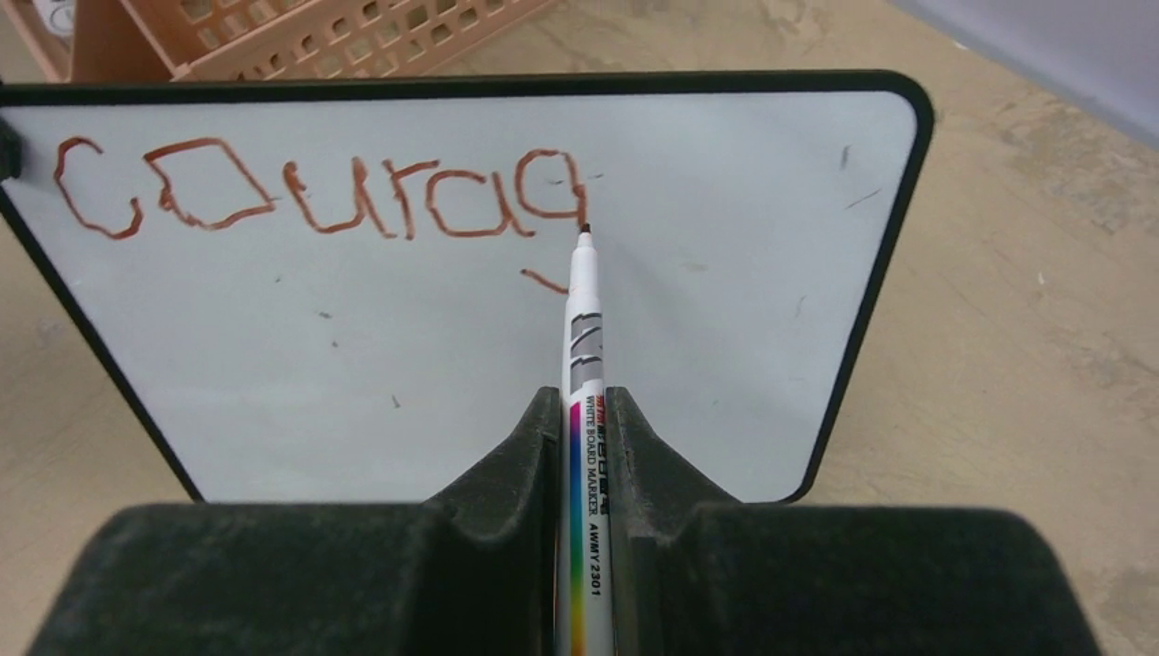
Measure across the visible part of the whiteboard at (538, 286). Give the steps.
Real span: about 29.5 cm
Edges: (53, 286), (879, 286)
Apparent span = 879 - 53 = 826 px
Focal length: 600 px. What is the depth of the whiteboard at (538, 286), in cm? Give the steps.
Depth = focal length * real span / apparent span = 600 * 29.5 / 826 = 21.4 cm
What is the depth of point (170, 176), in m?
0.19
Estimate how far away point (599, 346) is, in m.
0.15
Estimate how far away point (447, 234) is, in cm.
20.2
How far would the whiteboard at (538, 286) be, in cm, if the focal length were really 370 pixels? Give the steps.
Depth = focal length * real span / apparent span = 370 * 29.5 / 826 = 13.2 cm
